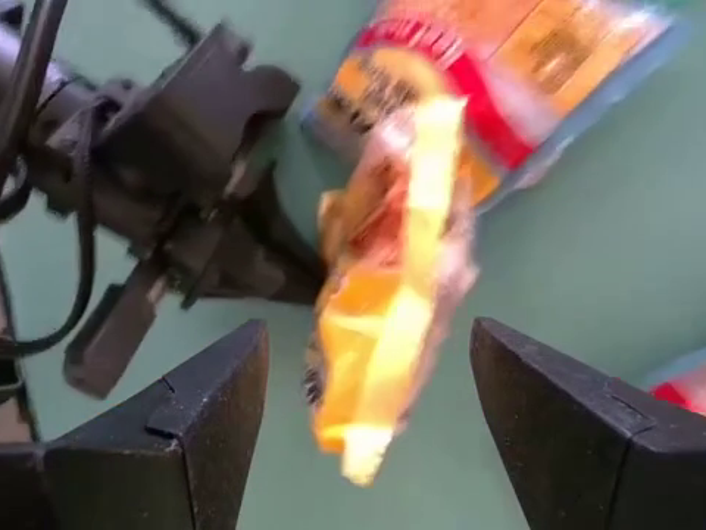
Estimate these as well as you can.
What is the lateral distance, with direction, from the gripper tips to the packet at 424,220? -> right 1.4 centimetres
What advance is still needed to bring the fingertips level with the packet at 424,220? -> 3.8 centimetres
